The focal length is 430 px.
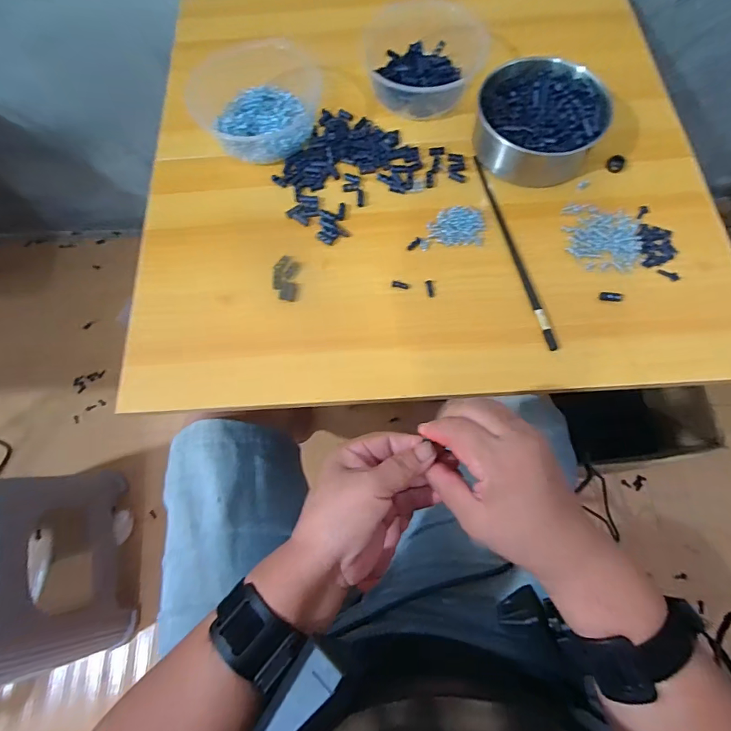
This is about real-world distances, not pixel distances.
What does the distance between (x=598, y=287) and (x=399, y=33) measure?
376 millimetres

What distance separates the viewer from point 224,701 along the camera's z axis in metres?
0.240

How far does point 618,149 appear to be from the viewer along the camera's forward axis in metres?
0.446

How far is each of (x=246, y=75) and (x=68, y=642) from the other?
2.661 ft

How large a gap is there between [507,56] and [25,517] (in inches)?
34.37

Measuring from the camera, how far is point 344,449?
0.311 m

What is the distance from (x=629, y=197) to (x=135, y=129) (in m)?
0.869

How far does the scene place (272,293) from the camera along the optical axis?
41.0 centimetres

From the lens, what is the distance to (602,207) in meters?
0.435

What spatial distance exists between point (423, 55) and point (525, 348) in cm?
36.6

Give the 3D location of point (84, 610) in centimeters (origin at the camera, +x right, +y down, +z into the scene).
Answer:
(-43.1, 37.3, 66.3)

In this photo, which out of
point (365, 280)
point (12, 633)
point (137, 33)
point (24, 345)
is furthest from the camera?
point (24, 345)

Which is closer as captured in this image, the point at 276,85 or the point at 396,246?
the point at 396,246

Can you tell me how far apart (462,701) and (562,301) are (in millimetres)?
318

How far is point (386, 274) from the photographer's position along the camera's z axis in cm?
41.4

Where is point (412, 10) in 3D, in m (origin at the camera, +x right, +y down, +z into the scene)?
(0.055, -0.423, 0.491)

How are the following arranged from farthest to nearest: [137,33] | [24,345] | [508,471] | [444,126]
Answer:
[24,345], [137,33], [444,126], [508,471]

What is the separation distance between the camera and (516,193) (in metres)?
0.442

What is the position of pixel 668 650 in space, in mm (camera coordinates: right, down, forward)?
(168, 157, 245)

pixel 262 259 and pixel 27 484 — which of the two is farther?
pixel 27 484

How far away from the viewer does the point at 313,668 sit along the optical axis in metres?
0.239

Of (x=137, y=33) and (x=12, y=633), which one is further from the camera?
(x=137, y=33)

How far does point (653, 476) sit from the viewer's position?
788mm
